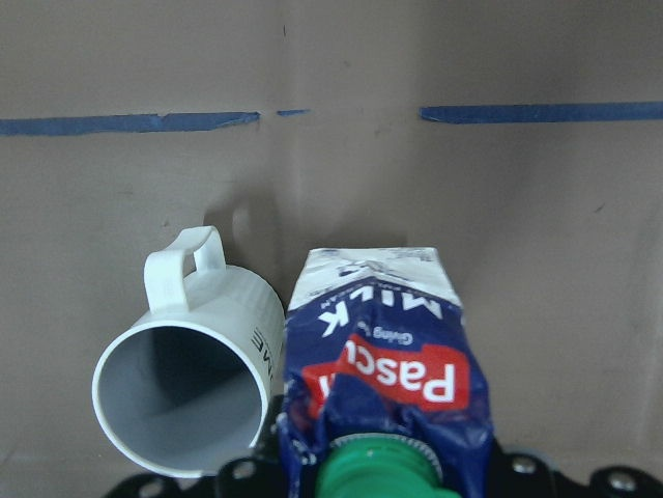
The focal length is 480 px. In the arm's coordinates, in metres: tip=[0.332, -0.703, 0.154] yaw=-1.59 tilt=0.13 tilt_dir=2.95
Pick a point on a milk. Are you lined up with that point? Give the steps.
Milk: pixel (384, 372)
Spot straight below the gripper: (358, 287)
Gap right in the image ~ 0.003 m
Gap up in the image ~ 0.027 m, after correcting for the viewing angle (in raw pixels, the point is below the landing spot)
Image right, in the arm's axes = (cos(yaw), sin(yaw)) = (cos(-1.59), sin(-1.59)) = (-0.019, -1.000)
Image up, in the arm's axes = (-sin(yaw), cos(yaw)) = (1.000, -0.019)
Move = gap right * image right + gap up * image up = 0.003 * (-0.019, -1.000) + 0.027 * (1.000, -0.019) = (0.027, -0.004) m
Goal = tip + move = (0.332, -0.703) + (0.027, -0.004) = (0.359, -0.707) m
Length of the move = sqrt(0.027**2 + (-0.004)**2) = 0.027 m
Lined up (within 0.02 m)? 0.027 >= 0.02, so no
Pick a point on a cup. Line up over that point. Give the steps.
Cup: pixel (188, 389)
Spot straight below the gripper: (358, 287)
Gap right in the image ~ -0.103 m
Gap up in the image ~ -0.053 m
Image right, in the arm's axes = (cos(yaw), sin(yaw)) = (cos(-1.59), sin(-1.59)) = (-0.019, -1.000)
Image up, in the arm's axes = (-sin(yaw), cos(yaw)) = (1.000, -0.019)
Move = gap right * image right + gap up * image up = -0.103 * (-0.019, -1.000) + (-0.053) * (1.000, -0.019) = (-0.051, 0.104) m
Goal = tip + move = (0.332, -0.703) + (-0.051, 0.104) = (0.281, -0.599) m
Length of the move = sqrt((-0.051)**2 + 0.104**2) = 0.116 m
Lined up before the move (within 0.02 m)? 0.116 >= 0.02, so no
